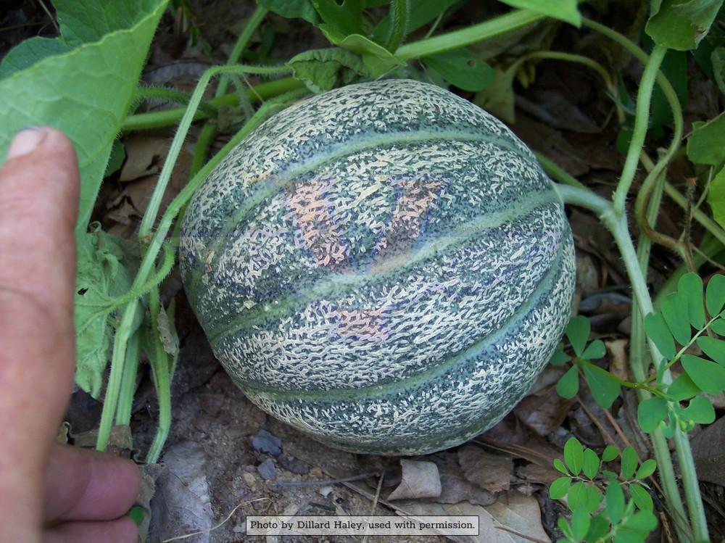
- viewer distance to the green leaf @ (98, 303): 0.414 meters
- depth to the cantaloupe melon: 0.399 meters
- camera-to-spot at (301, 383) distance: 0.416 meters
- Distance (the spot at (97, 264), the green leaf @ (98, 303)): 0.021 meters
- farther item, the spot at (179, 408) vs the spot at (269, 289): the spot at (179, 408)
